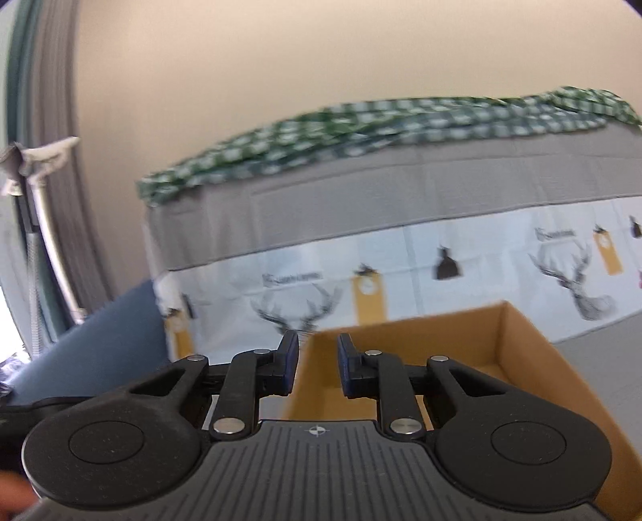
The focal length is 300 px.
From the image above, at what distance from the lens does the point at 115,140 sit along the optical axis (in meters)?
0.79

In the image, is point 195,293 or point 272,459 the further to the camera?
point 195,293

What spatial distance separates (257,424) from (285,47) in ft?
2.99

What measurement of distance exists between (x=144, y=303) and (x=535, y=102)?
1077mm

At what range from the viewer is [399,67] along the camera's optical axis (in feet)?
2.20

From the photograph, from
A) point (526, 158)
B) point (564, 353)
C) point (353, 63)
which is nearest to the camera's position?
point (564, 353)

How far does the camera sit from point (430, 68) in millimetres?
658

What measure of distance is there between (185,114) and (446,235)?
31.25 inches

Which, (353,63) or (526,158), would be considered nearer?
(526,158)

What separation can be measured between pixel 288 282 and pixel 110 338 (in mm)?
377

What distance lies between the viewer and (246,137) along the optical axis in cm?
68.6

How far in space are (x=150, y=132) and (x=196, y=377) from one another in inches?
38.43

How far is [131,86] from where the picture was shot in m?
0.73

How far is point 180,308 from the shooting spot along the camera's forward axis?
0.60 m

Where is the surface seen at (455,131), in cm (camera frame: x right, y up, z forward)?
(30.1, 30.2, 55.9)

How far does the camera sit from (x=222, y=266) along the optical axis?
64.9 cm

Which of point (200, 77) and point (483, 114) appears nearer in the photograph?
point (483, 114)

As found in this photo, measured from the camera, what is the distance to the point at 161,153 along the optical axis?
796 mm

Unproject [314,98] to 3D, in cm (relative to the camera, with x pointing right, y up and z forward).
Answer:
(-0.9, 46.1, 72.2)

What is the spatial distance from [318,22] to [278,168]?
0.51 m

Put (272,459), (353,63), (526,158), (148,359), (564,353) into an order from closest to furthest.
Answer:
(272,459)
(564,353)
(148,359)
(526,158)
(353,63)

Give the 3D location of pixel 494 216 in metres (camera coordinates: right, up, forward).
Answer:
(0.375, 0.111, 0.551)

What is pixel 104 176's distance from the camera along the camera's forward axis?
82.5 centimetres
